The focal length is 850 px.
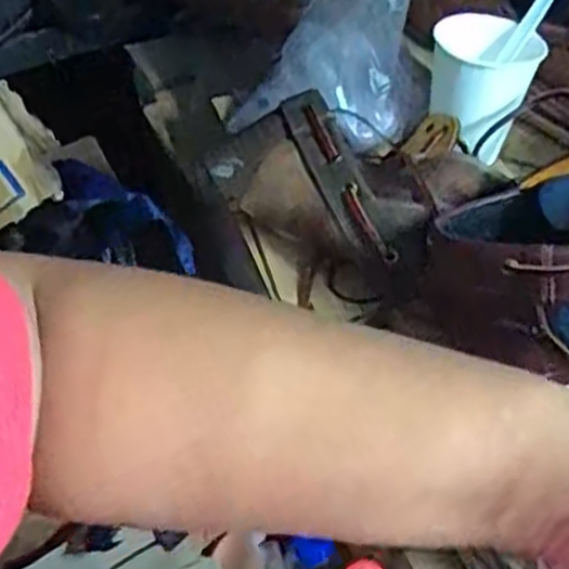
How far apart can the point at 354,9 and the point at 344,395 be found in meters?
0.401

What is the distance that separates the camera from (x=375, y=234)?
494 millimetres

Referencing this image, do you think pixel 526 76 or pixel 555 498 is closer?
pixel 555 498

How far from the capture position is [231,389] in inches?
10.73

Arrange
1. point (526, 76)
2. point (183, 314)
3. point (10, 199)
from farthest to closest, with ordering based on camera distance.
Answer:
point (526, 76), point (10, 199), point (183, 314)

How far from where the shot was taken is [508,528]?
0.907ft

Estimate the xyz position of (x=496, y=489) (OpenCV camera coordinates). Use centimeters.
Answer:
(6.7, 6.4, 26.8)

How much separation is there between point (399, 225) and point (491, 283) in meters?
0.073

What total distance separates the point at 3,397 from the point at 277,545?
1.773 ft

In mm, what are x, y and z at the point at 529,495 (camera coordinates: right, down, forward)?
(77, 66, 268)

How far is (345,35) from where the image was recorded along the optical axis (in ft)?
1.928

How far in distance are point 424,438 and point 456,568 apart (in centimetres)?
42.5

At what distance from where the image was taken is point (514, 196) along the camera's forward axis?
49.6cm

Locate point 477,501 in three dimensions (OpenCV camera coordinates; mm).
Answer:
(62, 69, 272)

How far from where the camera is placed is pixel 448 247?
0.454m

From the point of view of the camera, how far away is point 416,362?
27.5 centimetres

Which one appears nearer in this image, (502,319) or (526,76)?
(502,319)

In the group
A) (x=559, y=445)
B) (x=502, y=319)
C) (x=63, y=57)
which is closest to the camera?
(x=559, y=445)

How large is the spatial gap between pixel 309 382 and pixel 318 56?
376 mm

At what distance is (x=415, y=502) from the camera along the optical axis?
27.8cm

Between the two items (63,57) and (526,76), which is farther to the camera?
(63,57)

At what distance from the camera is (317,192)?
0.509 meters

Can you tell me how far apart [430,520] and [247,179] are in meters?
0.295
